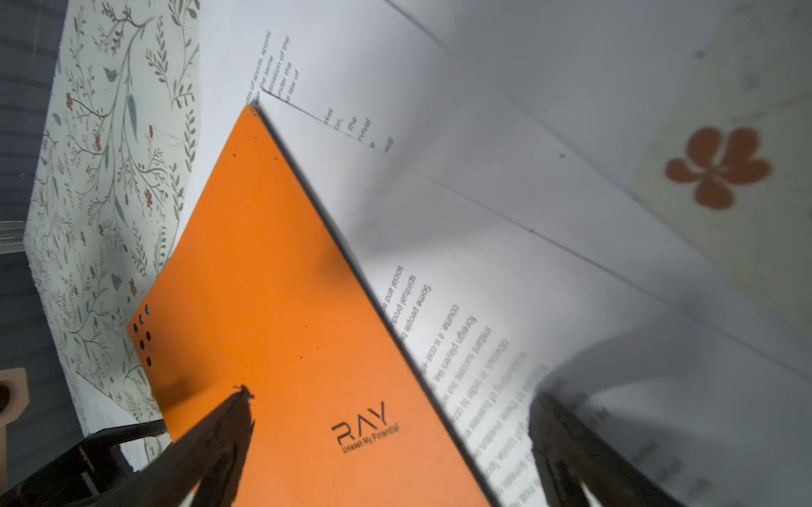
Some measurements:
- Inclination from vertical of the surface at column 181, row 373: 87°
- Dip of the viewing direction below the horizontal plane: 59°
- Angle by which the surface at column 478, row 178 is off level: 1°
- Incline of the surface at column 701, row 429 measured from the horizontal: 0°
